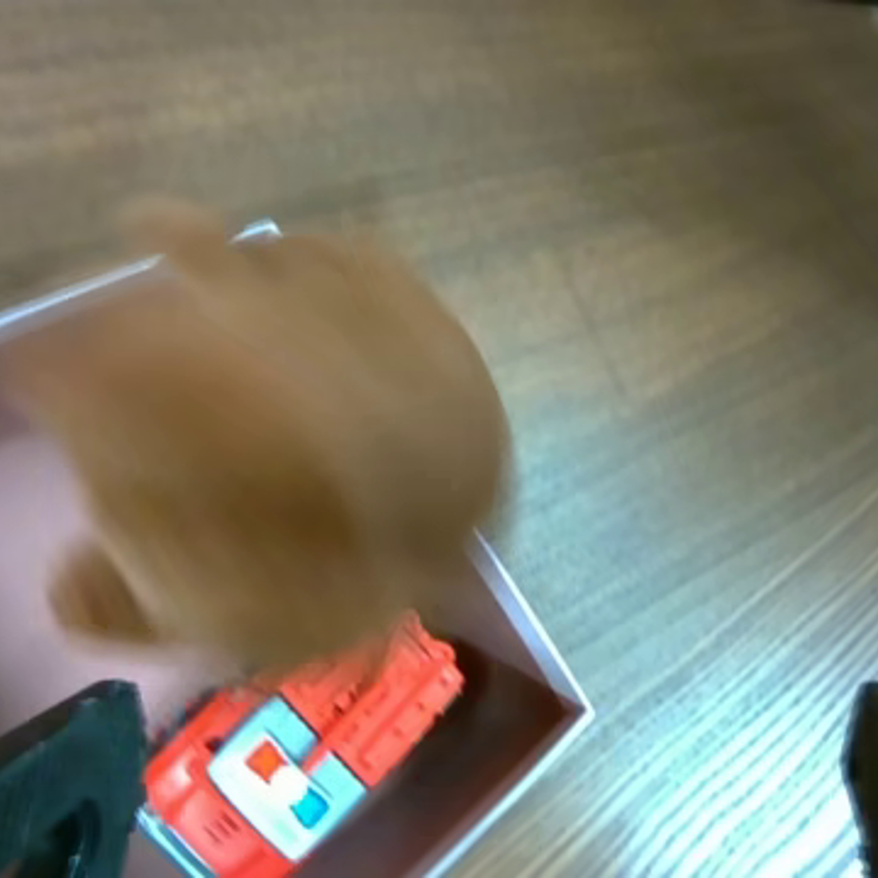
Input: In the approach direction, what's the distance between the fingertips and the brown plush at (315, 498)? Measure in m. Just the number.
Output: 0.081
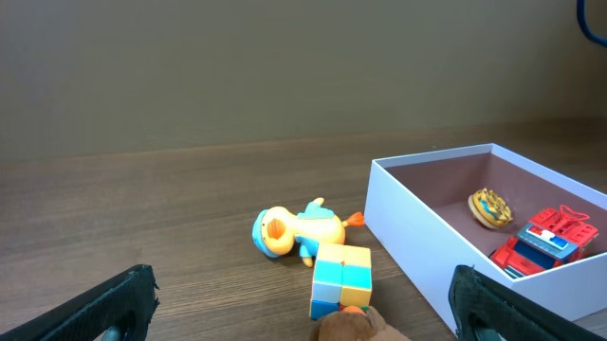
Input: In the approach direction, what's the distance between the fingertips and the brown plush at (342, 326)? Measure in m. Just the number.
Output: 0.069
